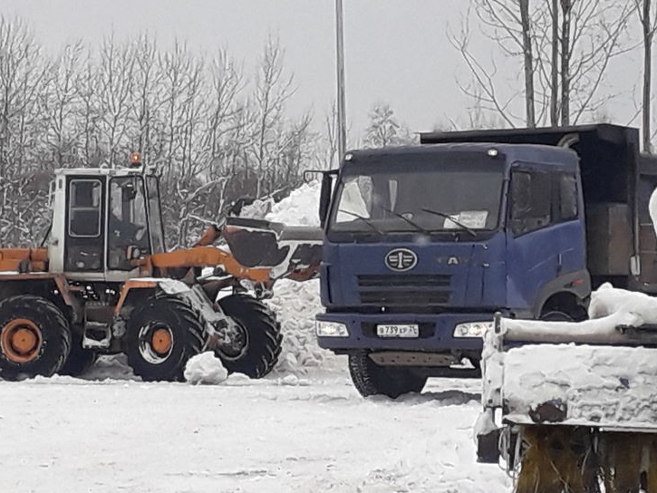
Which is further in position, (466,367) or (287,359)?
(287,359)

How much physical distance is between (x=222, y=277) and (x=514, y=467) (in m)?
13.9

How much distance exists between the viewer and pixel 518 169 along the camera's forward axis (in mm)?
13773

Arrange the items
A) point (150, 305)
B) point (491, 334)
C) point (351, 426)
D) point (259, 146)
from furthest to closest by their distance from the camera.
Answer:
point (259, 146), point (150, 305), point (351, 426), point (491, 334)

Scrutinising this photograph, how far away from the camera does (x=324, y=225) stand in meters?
14.4

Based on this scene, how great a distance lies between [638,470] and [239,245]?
13581mm

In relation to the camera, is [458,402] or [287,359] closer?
[458,402]

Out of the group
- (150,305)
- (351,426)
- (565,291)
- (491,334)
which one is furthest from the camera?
(150,305)

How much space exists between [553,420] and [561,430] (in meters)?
0.14

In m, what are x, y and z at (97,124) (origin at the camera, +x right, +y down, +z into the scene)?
(-8.59, -4.53, 54.22)

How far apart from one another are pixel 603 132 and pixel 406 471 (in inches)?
283

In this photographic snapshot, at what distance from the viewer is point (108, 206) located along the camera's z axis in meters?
19.0

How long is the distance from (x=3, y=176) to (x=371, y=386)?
118 feet

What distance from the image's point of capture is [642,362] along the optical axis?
4925mm

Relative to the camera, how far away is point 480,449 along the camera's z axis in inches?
219

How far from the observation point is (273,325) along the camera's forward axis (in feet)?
60.3

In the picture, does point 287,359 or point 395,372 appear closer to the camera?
point 395,372

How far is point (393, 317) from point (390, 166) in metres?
1.48

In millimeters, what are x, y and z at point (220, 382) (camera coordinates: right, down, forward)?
(-1281, 1621, 17274)

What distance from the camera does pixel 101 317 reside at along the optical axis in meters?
18.9

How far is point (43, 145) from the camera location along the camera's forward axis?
174 ft

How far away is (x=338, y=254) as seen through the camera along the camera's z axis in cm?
1417

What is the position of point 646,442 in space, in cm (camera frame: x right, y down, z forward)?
(110, 68, 499)
